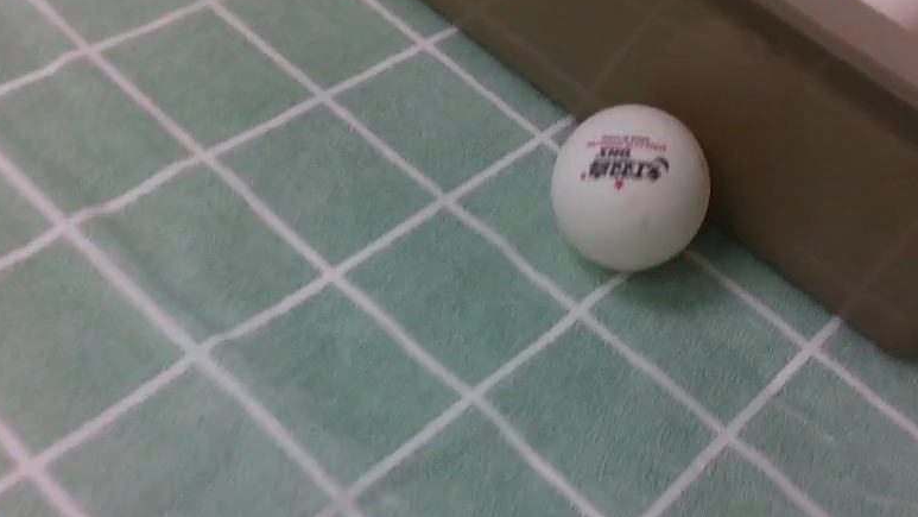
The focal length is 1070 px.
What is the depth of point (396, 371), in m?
0.253
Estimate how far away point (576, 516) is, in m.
0.239
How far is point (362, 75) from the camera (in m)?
0.319
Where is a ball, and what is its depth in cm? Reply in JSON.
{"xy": [632, 169], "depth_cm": 25.8}
